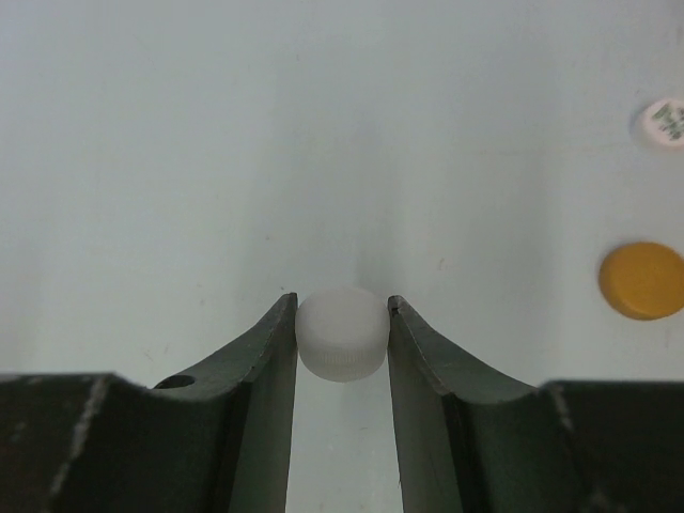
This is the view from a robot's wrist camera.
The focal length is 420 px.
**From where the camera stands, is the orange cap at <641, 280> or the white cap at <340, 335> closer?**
the white cap

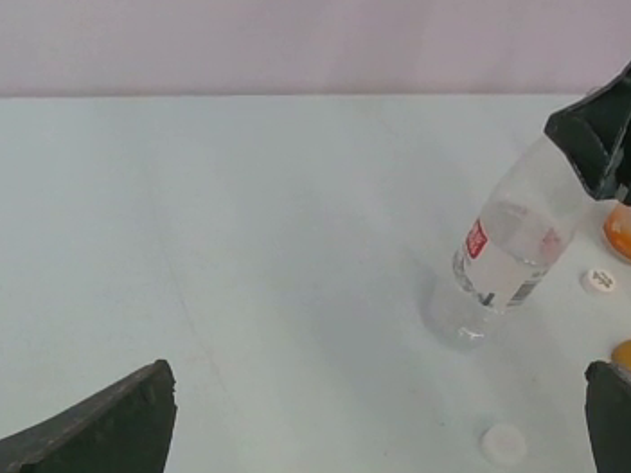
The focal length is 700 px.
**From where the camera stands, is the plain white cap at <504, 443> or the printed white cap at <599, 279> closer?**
the plain white cap

